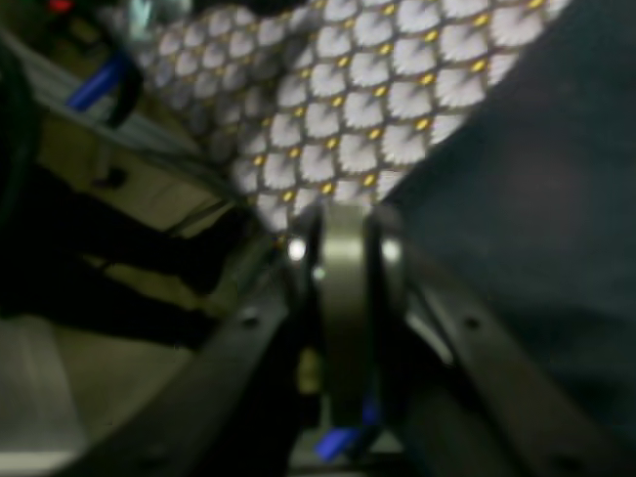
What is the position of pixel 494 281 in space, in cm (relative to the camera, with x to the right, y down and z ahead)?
(7.4, 1.8, 21.8)

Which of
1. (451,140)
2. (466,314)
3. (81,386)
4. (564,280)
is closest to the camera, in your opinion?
(466,314)

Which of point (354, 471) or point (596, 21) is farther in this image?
point (354, 471)

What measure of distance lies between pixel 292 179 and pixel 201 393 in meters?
0.25

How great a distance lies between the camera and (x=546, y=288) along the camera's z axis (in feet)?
0.67

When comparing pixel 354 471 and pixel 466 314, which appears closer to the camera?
pixel 466 314

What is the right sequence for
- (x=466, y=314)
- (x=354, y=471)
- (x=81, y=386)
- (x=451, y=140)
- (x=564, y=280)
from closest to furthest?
(x=466, y=314), (x=564, y=280), (x=451, y=140), (x=354, y=471), (x=81, y=386)

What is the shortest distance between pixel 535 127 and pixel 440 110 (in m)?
0.06

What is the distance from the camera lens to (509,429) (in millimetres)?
59

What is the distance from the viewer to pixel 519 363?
7.0 cm

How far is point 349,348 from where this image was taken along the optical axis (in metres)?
0.09

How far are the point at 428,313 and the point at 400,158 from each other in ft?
0.66

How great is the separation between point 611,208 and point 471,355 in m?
0.16

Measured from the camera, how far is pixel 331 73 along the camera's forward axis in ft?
1.07

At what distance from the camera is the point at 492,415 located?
0.206 feet

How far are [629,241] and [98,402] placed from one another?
1.53 meters

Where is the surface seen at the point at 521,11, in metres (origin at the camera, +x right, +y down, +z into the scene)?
(0.099, -0.110, 0.260)

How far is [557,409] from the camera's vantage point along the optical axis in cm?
6.1

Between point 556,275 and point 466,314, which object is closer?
point 466,314

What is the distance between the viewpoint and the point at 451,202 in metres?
0.24

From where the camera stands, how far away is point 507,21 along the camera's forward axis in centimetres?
26.3

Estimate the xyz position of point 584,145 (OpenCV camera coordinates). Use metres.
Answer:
(0.110, -0.038, 0.214)
